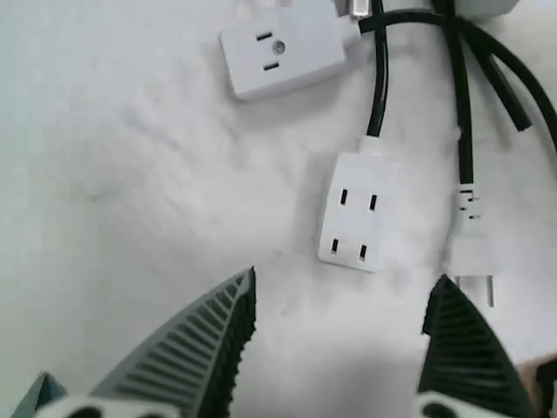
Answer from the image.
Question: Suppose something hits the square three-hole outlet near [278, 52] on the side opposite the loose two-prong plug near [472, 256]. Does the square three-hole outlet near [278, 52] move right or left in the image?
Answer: right

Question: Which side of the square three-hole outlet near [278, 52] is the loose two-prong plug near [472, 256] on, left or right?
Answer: right

